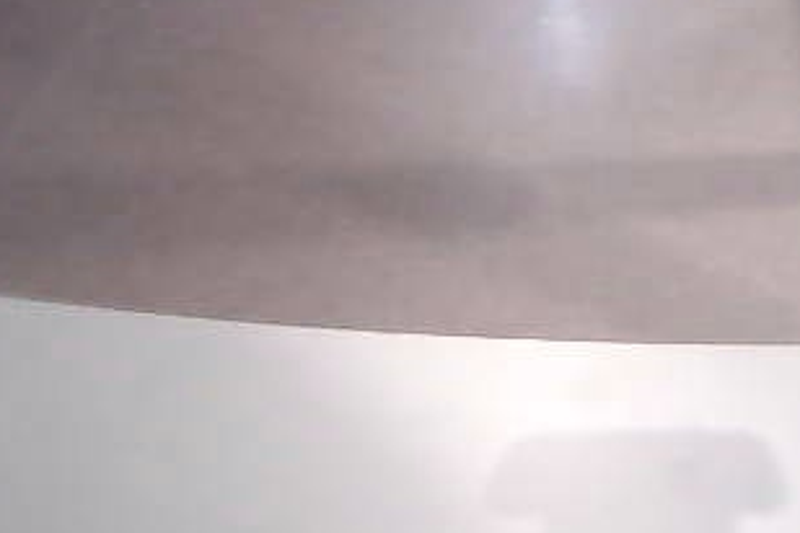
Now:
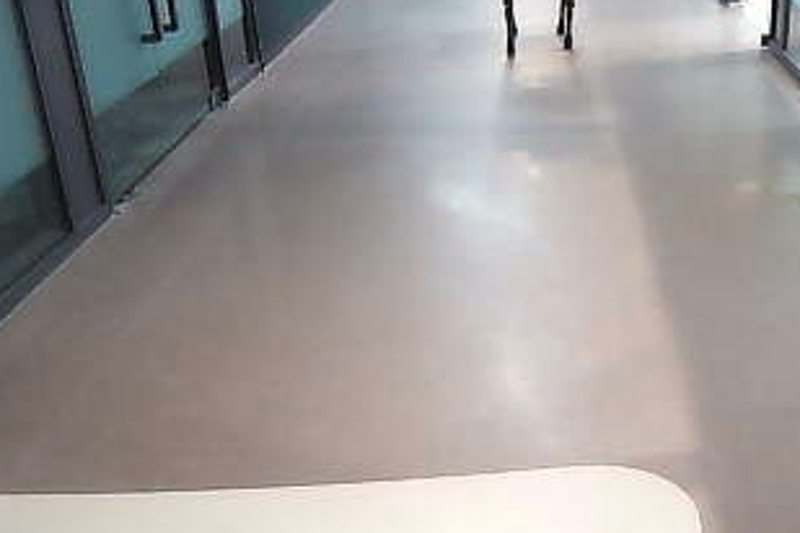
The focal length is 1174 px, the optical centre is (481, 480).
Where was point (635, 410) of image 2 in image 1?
[747, 91]
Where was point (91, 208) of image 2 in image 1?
out of view
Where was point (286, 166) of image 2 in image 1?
out of view
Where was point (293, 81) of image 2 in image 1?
out of view
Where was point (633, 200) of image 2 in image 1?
out of view
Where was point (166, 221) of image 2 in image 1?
out of view
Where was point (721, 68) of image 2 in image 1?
out of view
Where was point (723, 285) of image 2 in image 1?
out of view
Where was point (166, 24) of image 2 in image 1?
out of view
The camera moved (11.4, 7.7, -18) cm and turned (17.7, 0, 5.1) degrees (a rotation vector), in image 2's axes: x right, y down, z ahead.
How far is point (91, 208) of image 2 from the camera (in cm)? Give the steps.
Same point in image 1: out of view, so can't triangulate
Depth by eye ≈ 343.8 cm
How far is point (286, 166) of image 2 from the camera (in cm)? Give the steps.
Same point in image 1: out of view, so can't triangulate
Depth by eye ≈ 394.8 cm
